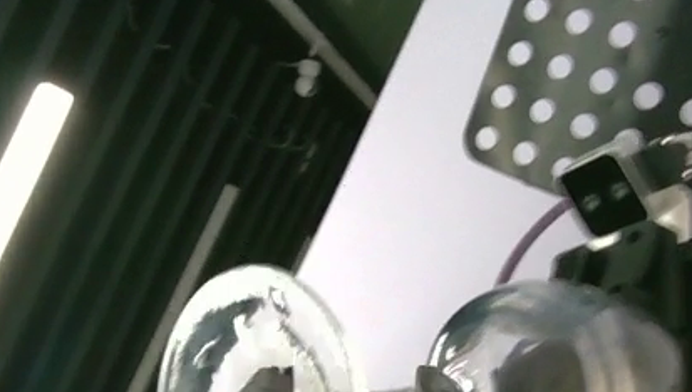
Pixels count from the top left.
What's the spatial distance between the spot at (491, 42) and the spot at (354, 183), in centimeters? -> 26.3 cm
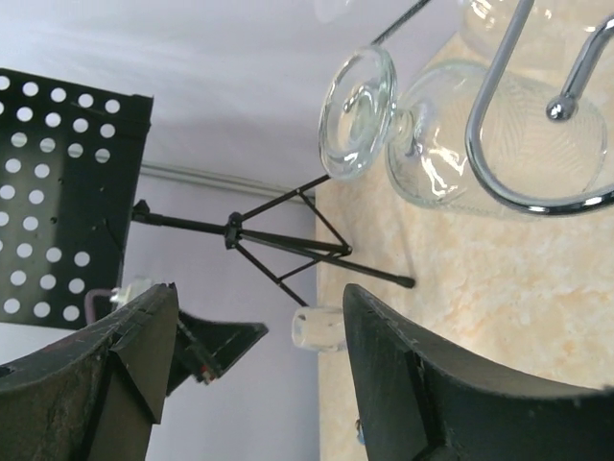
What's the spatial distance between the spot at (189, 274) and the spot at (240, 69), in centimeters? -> 46.7 cm
